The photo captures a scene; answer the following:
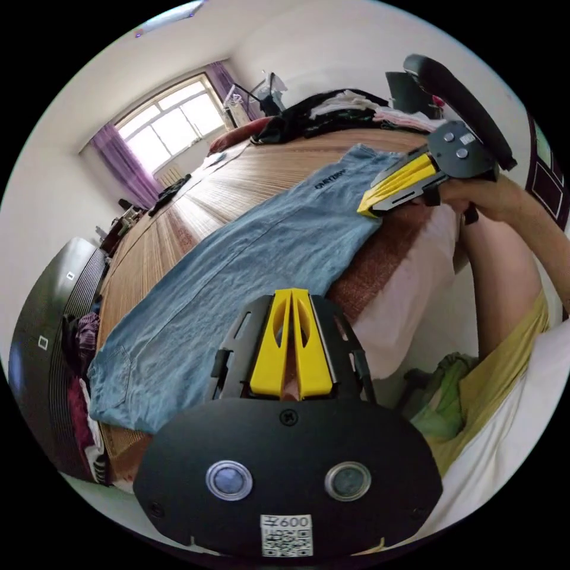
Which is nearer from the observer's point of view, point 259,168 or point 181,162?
point 259,168

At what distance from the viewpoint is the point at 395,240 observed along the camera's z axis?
341 millimetres

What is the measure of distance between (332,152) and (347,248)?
27.94 inches

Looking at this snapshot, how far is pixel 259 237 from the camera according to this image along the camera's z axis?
18.12 inches

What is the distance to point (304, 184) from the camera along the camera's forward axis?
0.555m

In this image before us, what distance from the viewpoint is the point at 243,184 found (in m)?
0.808

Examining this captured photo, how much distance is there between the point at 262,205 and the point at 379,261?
45.2cm

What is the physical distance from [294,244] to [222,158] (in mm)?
2088

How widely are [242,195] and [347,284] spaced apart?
710mm

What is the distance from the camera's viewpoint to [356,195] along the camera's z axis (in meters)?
0.443

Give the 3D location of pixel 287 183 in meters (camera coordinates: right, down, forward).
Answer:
(-0.007, -0.465, 0.637)

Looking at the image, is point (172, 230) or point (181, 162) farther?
point (181, 162)

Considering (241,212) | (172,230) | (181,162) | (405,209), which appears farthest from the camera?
(181,162)

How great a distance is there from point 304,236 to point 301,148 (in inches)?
34.93

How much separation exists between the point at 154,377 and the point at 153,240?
1093 millimetres

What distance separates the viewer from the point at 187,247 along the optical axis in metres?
0.668

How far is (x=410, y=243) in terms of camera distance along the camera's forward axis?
0.329 meters

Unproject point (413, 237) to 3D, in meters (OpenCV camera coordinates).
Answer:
(0.306, -0.134, 0.331)

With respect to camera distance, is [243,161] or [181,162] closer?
[243,161]

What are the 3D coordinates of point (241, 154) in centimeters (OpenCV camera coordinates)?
(-47.0, -138.5, 131.5)

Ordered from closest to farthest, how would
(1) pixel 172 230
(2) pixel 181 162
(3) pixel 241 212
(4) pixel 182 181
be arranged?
(3) pixel 241 212, (1) pixel 172 230, (4) pixel 182 181, (2) pixel 181 162

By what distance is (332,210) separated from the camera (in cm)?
43.8

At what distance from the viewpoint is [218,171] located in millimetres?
1276
